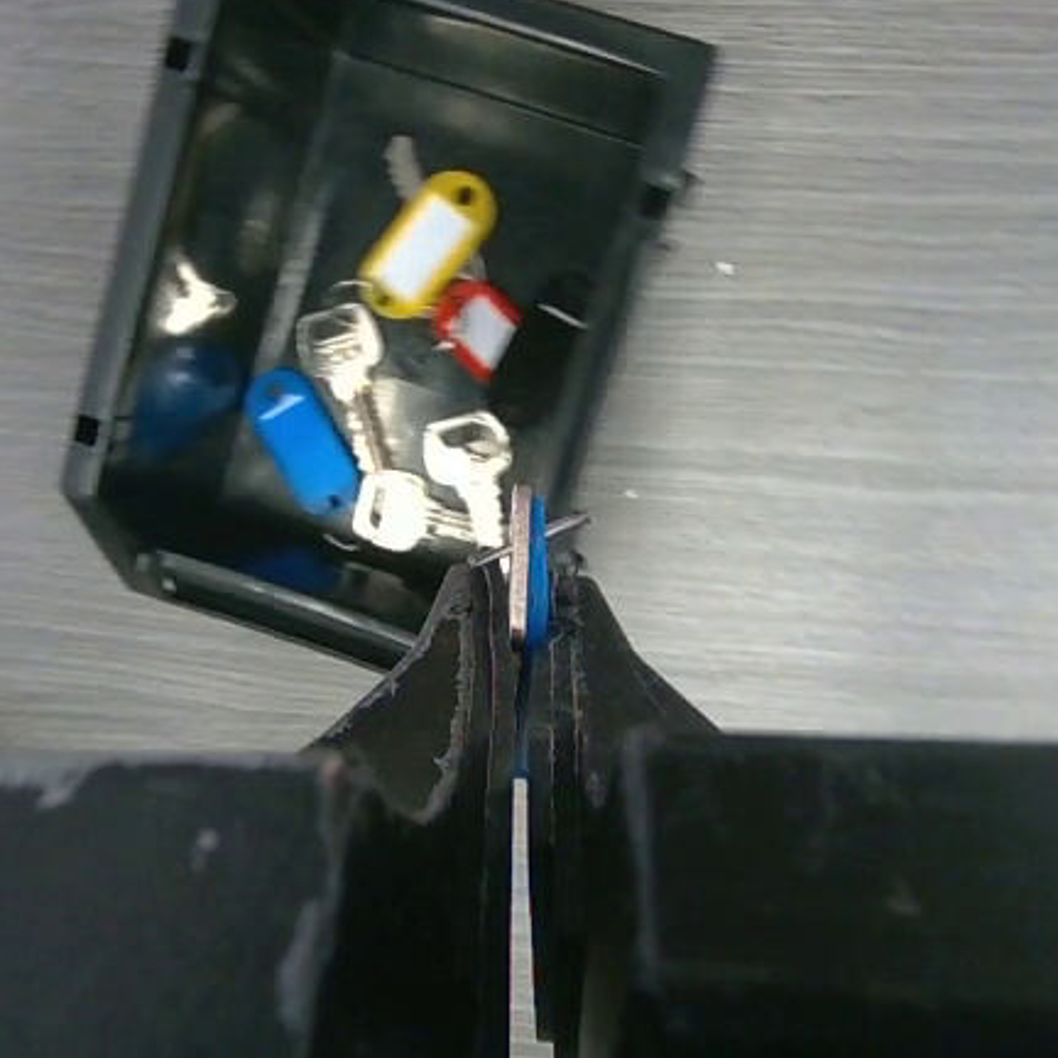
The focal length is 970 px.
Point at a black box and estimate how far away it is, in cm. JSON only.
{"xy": [322, 47], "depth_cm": 26.9}
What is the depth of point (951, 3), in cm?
26.7
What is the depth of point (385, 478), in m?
0.296
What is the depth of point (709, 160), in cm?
28.0
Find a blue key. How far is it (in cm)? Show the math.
Pixel: (285, 407)
Edges: (265, 373), (341, 507)
Span in the image = √((341 − 265)² + (507 − 373)²) = 154 px
Actual span ≈ 4.8 cm
Distance = focal length × actual span ÷ span in the image = 970 × 4.8 ÷ 154 = 30.2 cm
